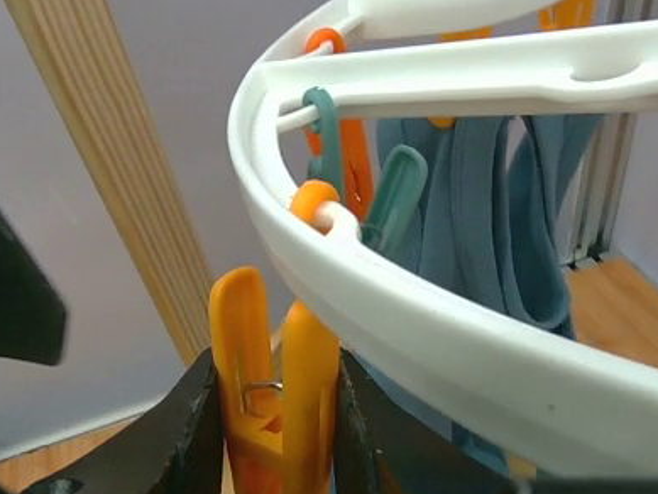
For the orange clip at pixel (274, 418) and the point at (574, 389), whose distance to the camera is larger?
The orange clip at pixel (274, 418)
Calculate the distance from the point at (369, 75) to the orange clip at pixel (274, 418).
8.0 centimeters
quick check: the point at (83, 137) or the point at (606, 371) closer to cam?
The point at (606, 371)
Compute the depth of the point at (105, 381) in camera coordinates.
66.5 centimeters
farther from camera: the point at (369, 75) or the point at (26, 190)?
The point at (26, 190)
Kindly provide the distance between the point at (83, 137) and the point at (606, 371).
30.7 centimeters
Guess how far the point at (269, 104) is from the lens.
15.9 centimeters
